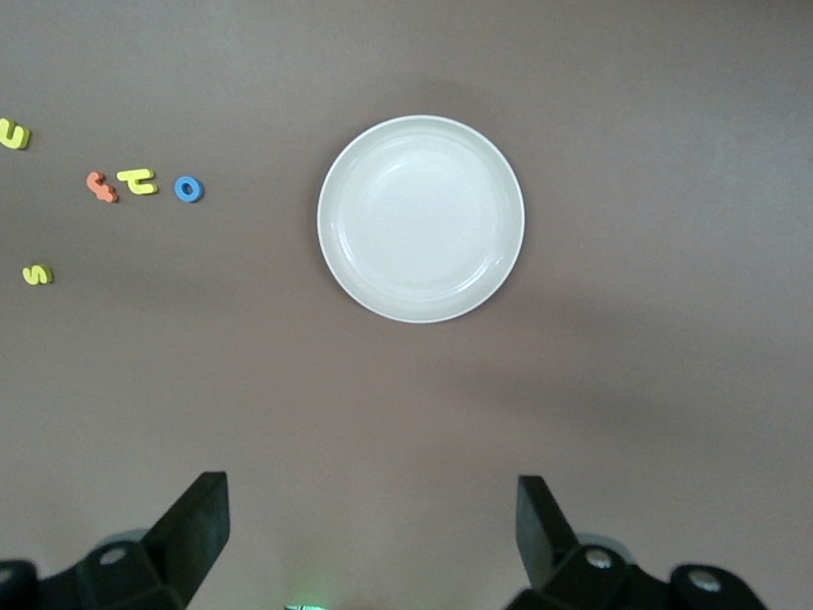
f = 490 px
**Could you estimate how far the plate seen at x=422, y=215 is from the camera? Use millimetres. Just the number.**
488

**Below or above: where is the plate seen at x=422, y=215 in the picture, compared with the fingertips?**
above

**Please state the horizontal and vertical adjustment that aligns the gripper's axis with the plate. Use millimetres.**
27 right, then 112 up

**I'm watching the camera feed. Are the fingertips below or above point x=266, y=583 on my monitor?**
above

